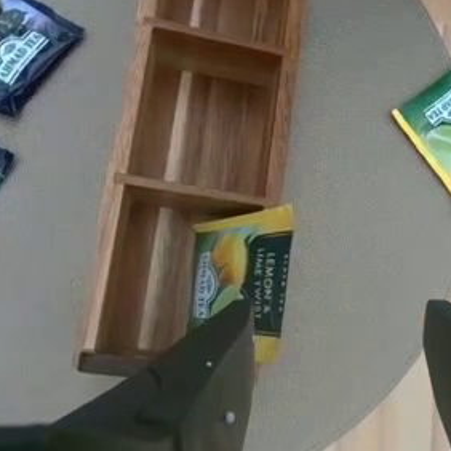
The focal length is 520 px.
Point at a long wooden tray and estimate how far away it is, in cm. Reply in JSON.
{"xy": [210, 135], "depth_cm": 28.4}
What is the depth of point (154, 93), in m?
0.27
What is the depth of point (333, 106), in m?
0.31
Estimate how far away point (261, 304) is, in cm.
21.9
